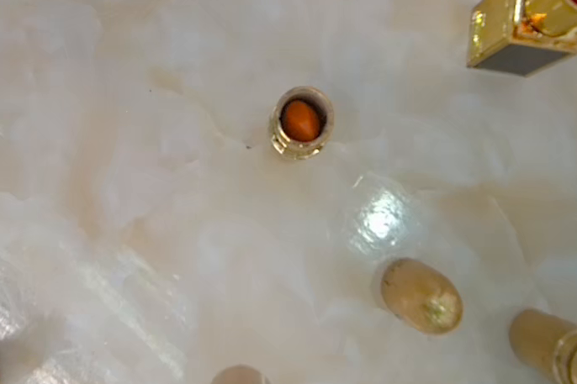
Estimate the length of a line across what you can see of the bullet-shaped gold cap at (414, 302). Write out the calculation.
Real size ≈ 2.0 cm
Edge pixels: (402, 320), (438, 271)
Size in the image = √((438 − 402)² + (320 − 271)²) = 61 px
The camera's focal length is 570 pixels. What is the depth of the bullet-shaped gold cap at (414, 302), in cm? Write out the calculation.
Distance = focal length × real size / size in the image = 570 × 2.0 / 61 = 18.7 cm
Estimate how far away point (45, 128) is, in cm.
22.1
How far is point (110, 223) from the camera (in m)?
0.21
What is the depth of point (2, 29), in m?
0.23
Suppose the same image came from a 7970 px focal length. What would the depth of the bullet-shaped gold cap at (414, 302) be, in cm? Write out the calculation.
Distance = focal length × real size / size in the image = 7970 × 2.0 / 61 = 261.3 cm
